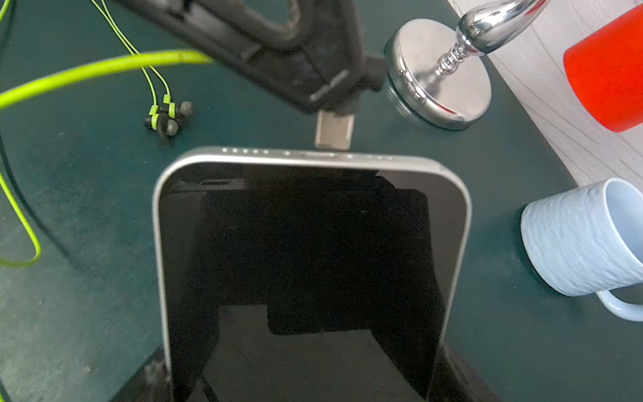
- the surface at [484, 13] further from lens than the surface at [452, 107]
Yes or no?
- No
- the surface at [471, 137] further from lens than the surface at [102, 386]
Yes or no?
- Yes
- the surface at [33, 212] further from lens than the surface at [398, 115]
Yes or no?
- No
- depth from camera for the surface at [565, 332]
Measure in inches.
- Somewhere near 15.4 in.
